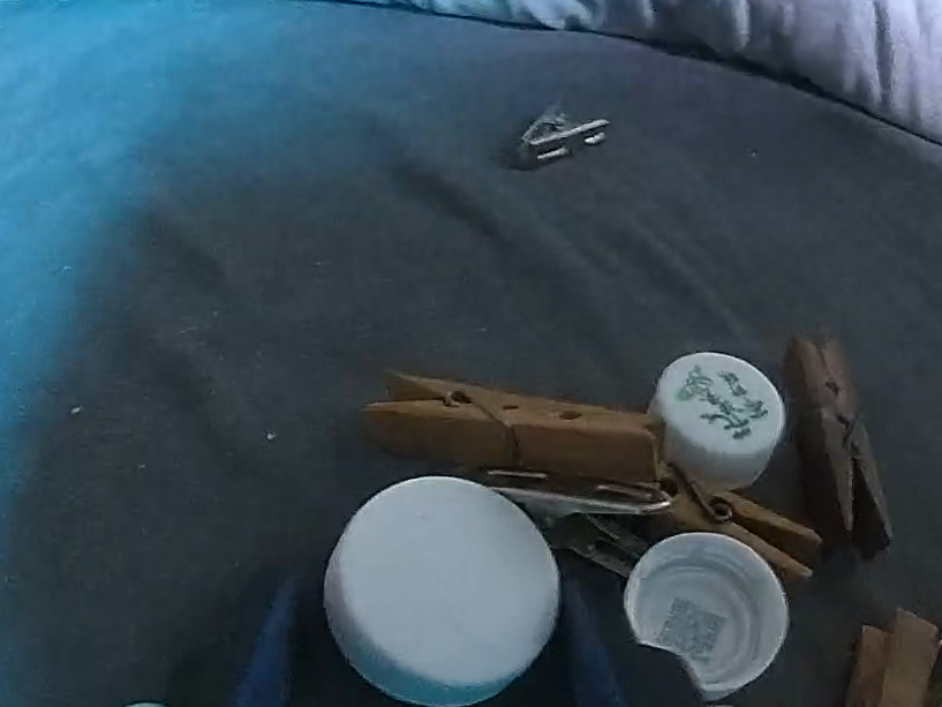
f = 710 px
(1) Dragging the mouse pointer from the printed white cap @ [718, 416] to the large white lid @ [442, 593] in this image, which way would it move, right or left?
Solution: left
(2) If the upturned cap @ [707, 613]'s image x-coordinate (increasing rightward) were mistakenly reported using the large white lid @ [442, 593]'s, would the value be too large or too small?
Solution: too small
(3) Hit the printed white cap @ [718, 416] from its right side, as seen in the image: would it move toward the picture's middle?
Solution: yes
